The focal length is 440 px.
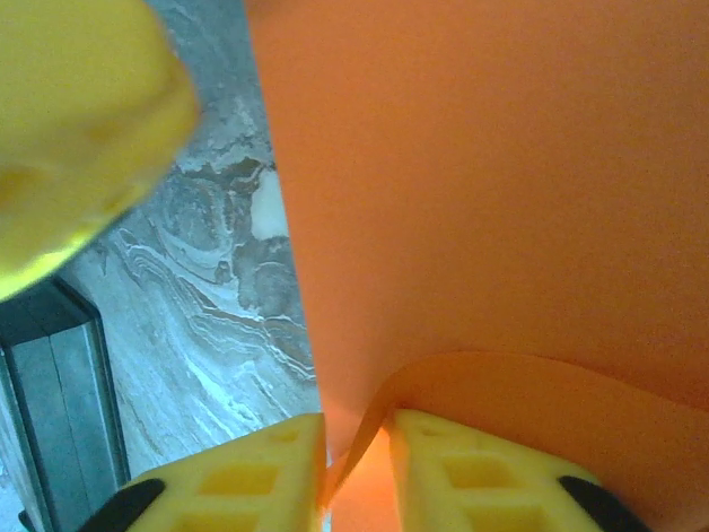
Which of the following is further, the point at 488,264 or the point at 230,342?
the point at 230,342

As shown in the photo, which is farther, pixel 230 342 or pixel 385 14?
pixel 230 342

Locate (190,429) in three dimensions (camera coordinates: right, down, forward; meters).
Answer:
(-0.066, 0.065, 0.176)

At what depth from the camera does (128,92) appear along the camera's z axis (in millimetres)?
61

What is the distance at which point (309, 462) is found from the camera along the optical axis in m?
0.072

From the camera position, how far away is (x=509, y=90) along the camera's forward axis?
2.41 inches

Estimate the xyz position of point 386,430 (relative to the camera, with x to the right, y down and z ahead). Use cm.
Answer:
(0.7, 3.4, 9.1)

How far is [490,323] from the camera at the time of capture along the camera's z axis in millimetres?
72

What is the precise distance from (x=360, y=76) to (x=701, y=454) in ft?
0.247

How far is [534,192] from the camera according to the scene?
2.45 inches

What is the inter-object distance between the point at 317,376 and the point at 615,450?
6.5 centimetres

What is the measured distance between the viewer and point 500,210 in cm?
6.6

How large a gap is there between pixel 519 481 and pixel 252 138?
8.8 centimetres

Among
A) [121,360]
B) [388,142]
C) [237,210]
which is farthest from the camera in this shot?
[121,360]

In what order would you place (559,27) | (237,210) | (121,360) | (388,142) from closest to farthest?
(559,27), (388,142), (237,210), (121,360)

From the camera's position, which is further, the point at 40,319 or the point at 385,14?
the point at 40,319

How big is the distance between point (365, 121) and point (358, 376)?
0.175 feet

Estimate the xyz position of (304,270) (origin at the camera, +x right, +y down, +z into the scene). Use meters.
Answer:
(-0.012, 0.001, 0.102)

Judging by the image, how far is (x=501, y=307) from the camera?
2.76 inches

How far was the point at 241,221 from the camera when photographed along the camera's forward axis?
0.379 feet

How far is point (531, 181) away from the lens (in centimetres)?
6.2

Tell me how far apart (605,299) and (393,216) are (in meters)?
0.037
